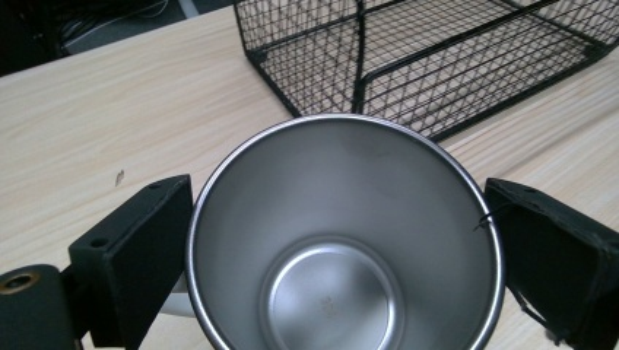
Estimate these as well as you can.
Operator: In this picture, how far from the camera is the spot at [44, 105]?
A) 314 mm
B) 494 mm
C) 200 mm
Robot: A) 314 mm
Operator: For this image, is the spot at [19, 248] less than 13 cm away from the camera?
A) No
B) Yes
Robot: A) No
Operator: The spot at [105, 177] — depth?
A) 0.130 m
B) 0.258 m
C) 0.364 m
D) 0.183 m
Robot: B) 0.258 m
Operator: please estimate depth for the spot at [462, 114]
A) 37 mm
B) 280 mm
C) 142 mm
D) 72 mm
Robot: B) 280 mm
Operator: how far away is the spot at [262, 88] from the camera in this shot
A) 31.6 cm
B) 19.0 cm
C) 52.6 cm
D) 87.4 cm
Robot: A) 31.6 cm
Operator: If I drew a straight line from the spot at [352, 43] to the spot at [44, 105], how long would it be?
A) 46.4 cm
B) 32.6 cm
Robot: B) 32.6 cm
